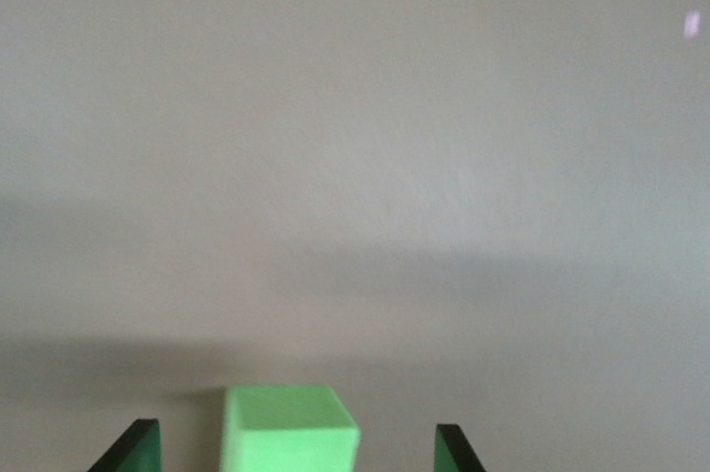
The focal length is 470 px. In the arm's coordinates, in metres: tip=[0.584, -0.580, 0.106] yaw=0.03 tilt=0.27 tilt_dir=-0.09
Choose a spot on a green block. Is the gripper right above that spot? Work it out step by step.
Green block: at (291, 437)
Spot straight below the gripper: (259, 357)
Gap right in the picture ≈ 0.006 m
Gap up in the picture ≈ -0.016 m
Picture right, in the arm's axes = (cos(yaw), sin(yaw)) = (cos(0.03), sin(0.03)) = (1.000, 0.030)
Picture up, in the arm's axes = (-sin(yaw), cos(yaw)) = (-0.030, 1.000)
Move = gap right × picture right + gap up × picture up = 0.006 × (1.000, 0.030) + (-0.016) × (-0.030, 1.000) = (0.006, -0.016) m
Goal = tip + move = (0.584, -0.580) + (0.006, -0.016) = (0.590, -0.596) m
Distance to move = √(0.006² + (-0.016)²) = 0.017 m
Lined up (within 0.02 m)? 0.017 < 0.02, so yes
